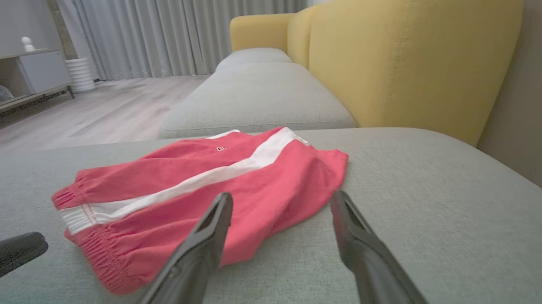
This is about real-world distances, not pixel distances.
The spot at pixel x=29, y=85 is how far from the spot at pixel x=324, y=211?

295cm

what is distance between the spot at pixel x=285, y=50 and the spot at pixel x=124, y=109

168cm

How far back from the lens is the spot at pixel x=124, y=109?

216cm

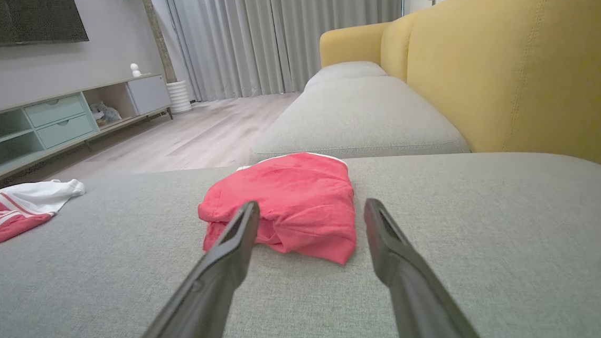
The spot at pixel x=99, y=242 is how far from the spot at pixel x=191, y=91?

408cm

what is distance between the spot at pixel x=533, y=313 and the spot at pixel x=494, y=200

16cm

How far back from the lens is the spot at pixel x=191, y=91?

397cm

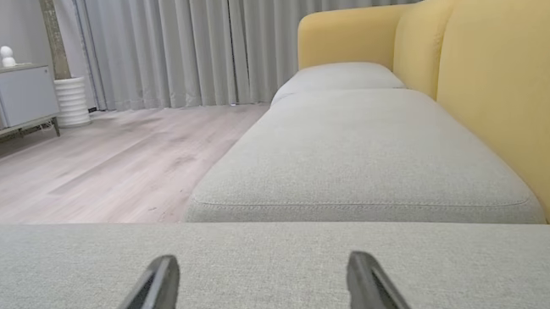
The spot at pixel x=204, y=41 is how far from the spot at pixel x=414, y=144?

323cm

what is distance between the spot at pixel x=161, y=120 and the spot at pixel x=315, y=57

127cm

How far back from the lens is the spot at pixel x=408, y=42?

217cm

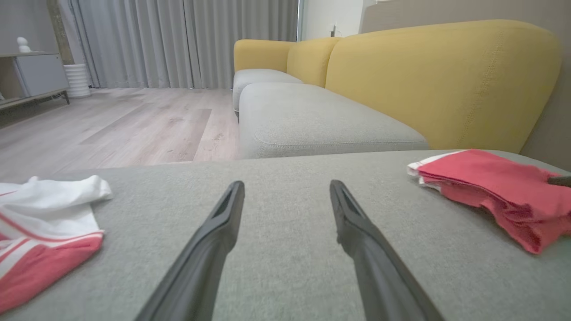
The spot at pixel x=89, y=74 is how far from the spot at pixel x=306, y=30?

301cm

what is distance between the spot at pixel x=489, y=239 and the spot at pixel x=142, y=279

33cm

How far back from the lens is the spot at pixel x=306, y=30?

281cm

